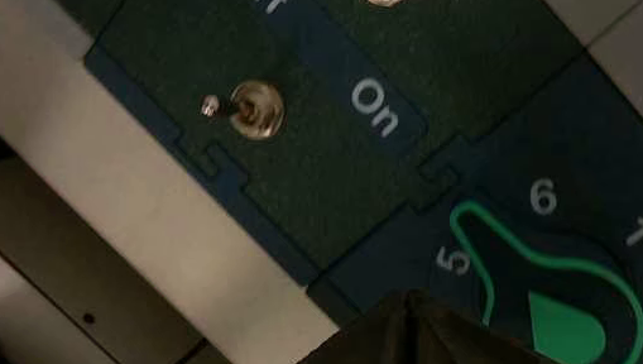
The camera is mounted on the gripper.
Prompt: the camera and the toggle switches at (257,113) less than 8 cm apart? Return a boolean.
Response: False

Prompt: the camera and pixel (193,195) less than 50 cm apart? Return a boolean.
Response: True

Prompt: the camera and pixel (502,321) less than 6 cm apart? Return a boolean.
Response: False

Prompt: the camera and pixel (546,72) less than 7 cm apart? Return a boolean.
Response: False

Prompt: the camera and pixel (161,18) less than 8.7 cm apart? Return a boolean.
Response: False

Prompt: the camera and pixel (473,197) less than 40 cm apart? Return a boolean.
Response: True

